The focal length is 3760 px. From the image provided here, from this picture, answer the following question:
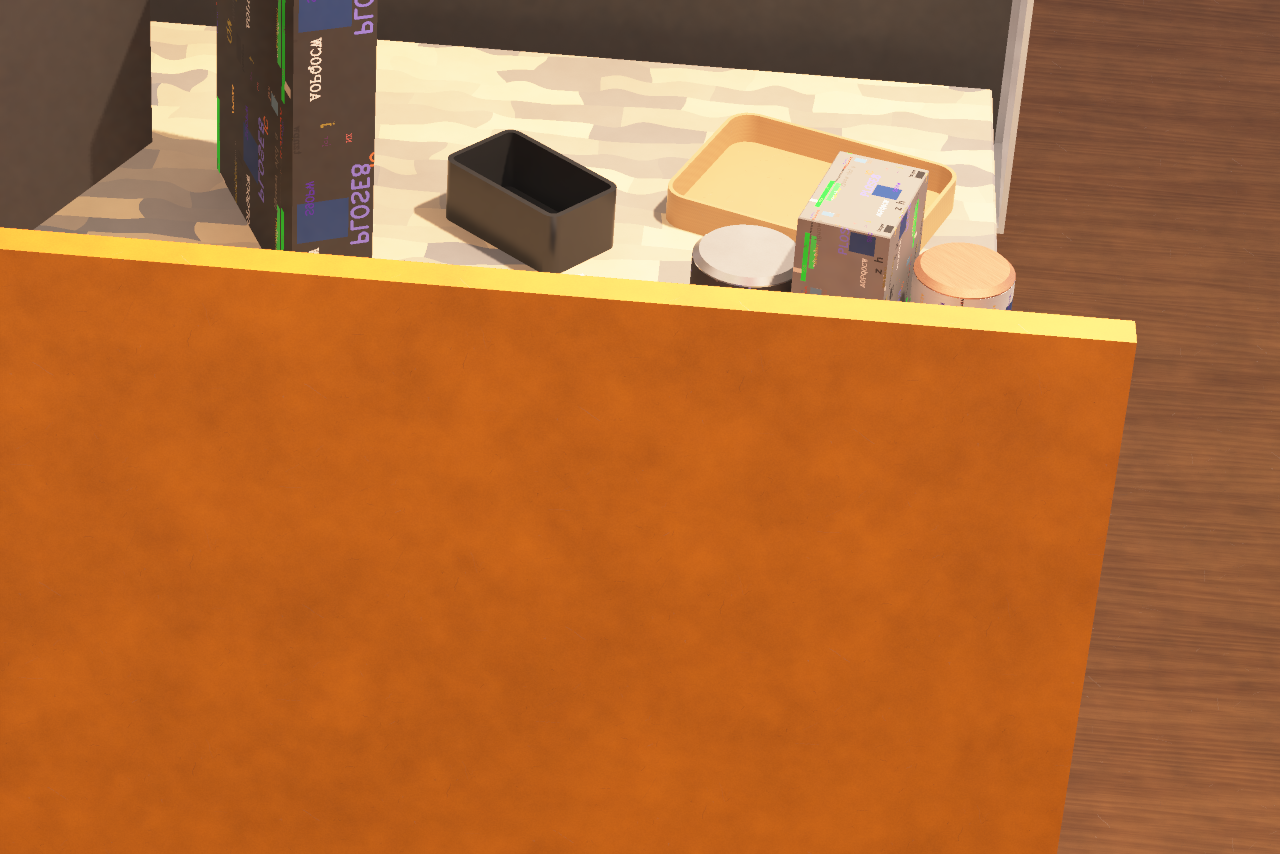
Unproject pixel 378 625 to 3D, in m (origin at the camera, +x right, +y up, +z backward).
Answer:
(-0.135, -0.103, -1.950)

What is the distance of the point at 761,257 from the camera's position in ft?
8.014

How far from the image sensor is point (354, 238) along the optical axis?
2.558m

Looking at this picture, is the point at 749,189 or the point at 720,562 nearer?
the point at 720,562

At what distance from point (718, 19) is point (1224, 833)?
3.586ft

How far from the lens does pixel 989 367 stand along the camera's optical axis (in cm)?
183.8

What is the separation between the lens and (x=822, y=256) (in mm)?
2389

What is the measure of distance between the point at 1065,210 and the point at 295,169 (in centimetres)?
216.5

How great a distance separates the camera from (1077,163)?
4.639 m

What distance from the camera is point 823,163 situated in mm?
2764

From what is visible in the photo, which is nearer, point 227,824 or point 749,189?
point 227,824

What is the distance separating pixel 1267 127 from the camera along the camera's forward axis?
15.561ft

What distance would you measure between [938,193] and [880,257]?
374mm

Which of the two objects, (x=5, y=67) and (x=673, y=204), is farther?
(x=673, y=204)

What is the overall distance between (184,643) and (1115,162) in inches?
111.83

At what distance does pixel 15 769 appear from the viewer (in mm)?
2019

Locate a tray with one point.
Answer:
(530, 201)

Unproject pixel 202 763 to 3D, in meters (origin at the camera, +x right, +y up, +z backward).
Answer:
(-0.233, -0.180, -2.008)
